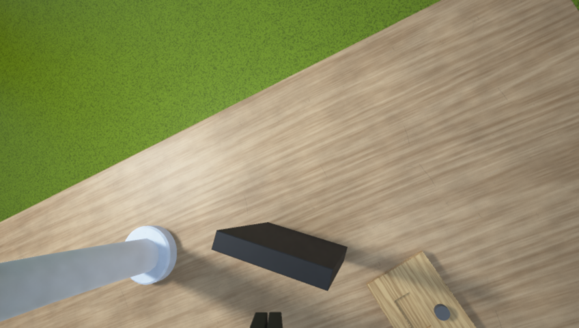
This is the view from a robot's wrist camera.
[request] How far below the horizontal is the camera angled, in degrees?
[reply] 73
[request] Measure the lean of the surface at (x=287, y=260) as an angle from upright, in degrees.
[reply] 90
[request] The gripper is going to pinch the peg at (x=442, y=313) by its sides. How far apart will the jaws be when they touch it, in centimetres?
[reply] 1.6
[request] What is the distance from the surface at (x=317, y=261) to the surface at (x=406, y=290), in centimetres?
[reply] 17.3
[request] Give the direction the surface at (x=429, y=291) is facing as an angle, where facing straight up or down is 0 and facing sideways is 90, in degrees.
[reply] 0
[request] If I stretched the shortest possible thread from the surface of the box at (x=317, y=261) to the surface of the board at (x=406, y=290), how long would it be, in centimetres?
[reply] 4.0
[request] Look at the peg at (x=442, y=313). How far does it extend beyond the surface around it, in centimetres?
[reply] 1.0
